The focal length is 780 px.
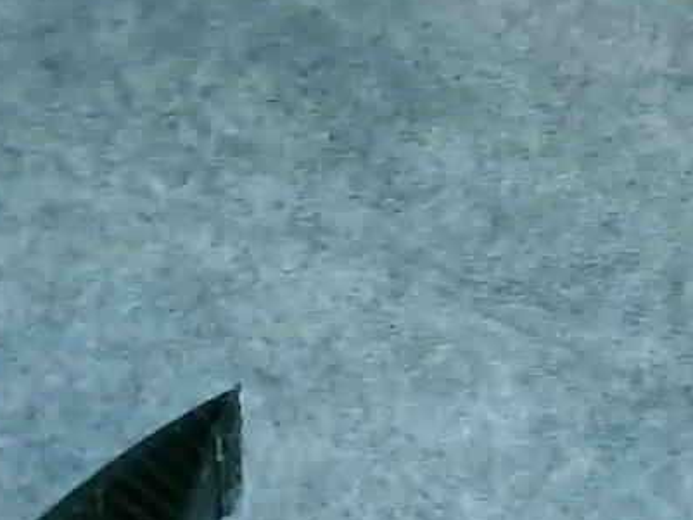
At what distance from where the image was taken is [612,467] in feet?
0.611

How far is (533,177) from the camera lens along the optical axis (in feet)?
0.575

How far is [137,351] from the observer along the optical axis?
0.185 meters

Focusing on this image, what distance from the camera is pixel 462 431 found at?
186 mm

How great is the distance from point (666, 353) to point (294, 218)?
88mm

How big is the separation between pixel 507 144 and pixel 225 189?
0.205ft

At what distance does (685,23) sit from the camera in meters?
0.170

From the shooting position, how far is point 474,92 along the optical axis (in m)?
0.172

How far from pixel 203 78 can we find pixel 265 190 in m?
0.028

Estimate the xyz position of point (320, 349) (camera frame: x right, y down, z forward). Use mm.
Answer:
(-6, 21, 183)

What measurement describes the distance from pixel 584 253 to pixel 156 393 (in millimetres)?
104

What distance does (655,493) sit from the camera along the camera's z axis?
187mm

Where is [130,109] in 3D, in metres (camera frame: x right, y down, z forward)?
(-0.049, -0.034, 0.175)

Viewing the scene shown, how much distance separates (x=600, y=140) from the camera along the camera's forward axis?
174 millimetres

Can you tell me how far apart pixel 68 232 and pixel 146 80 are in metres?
0.040

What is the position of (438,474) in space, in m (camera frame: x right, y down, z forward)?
(0.022, 0.052, 0.188)

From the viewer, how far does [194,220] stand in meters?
0.179
